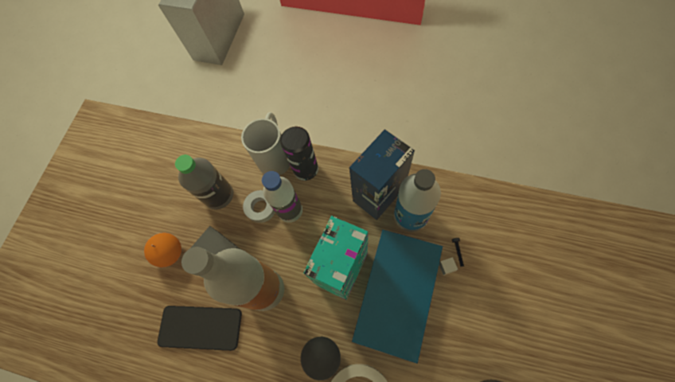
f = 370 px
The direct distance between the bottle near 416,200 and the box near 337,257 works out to 15.1 centimeters.
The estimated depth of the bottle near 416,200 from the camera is 58.1 centimeters.
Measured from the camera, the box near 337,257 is 54.7 centimeters away.
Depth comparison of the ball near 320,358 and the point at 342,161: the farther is the point at 342,161.
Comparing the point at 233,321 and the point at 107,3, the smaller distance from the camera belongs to the point at 233,321.
